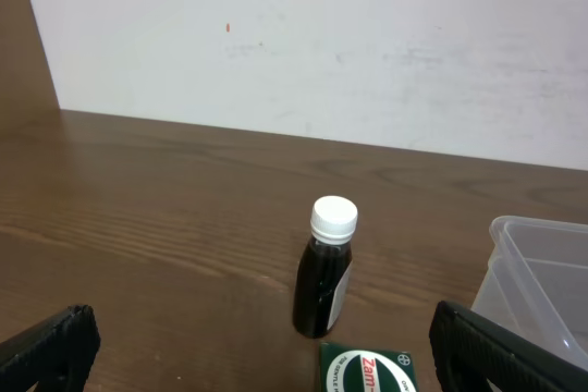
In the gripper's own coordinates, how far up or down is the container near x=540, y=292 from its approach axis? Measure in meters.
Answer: Down: 0.061 m.
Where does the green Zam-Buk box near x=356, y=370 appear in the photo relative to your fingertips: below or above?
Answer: Below.
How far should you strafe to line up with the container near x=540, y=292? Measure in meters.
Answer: Right: 0.159 m.
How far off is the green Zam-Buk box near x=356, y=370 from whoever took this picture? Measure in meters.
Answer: 0.228 m.
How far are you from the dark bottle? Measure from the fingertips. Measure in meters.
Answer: 0.156 m.
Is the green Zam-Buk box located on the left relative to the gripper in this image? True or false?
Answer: False.
